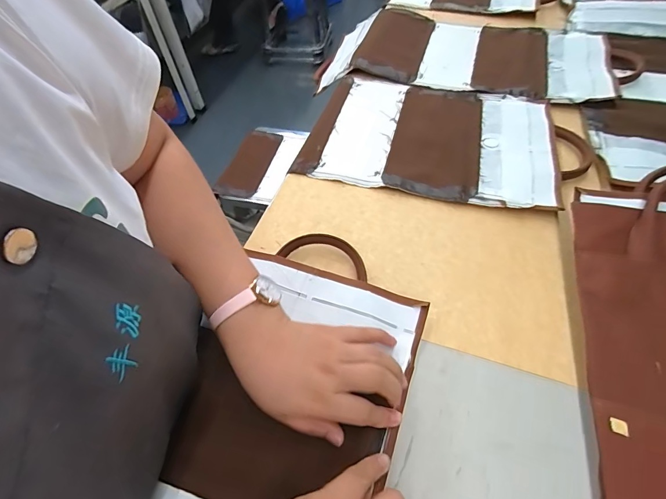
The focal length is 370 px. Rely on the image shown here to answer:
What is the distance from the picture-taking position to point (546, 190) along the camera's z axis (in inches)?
17.98

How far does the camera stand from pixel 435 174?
480mm

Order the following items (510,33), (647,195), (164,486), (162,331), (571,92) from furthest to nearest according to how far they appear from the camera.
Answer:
(510,33) → (571,92) → (647,195) → (164,486) → (162,331)

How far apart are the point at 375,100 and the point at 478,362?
0.426 metres

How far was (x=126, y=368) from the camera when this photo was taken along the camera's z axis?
7.53 inches

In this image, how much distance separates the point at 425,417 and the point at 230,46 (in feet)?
8.128

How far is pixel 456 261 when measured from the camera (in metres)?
0.412

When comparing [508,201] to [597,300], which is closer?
[597,300]

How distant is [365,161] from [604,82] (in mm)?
432

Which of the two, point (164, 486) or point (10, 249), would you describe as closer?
point (10, 249)

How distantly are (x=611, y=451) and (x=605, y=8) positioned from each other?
2.744 feet

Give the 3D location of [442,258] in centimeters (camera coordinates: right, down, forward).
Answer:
(12.4, 1.0, 41.4)

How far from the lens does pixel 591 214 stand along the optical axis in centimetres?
39.5

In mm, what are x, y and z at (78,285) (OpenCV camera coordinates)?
(-117, 17, 169)

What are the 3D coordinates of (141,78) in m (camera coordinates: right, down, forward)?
(-0.140, -0.126, 0.270)

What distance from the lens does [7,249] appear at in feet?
0.466

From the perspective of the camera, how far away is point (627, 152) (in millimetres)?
491

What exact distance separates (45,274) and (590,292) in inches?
16.70

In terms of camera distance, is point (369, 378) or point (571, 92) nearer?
point (369, 378)

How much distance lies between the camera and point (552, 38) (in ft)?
2.207

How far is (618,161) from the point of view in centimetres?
48.4

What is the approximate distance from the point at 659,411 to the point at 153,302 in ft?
1.281

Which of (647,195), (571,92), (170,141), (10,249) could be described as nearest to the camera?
(10,249)
